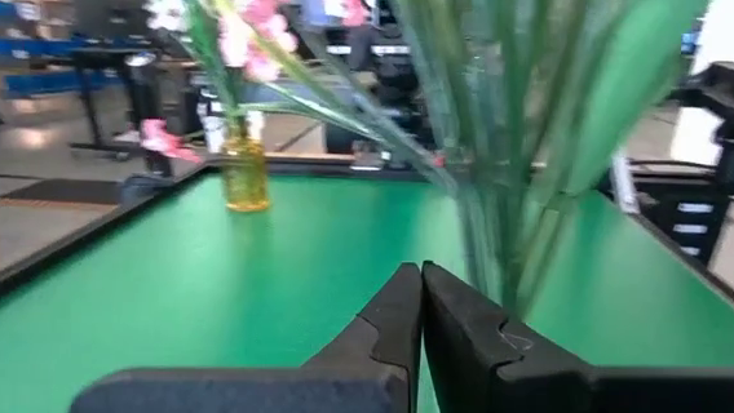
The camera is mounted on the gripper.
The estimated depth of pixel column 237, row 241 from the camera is 54 centimeters.
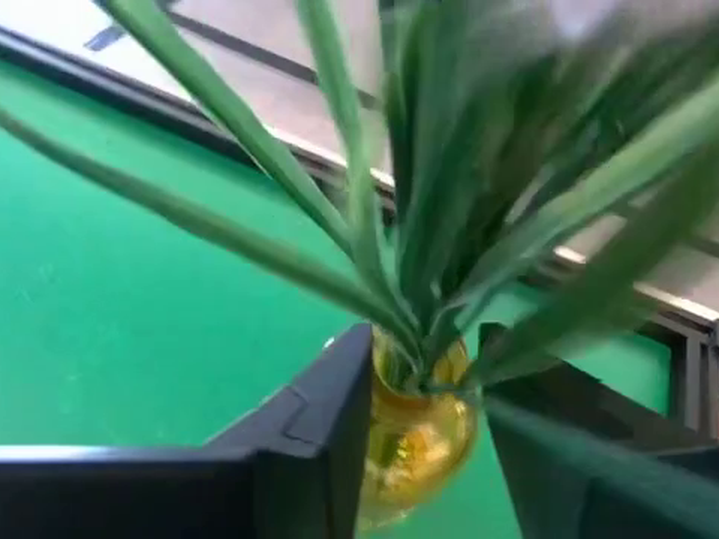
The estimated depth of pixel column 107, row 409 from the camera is 24 centimeters.
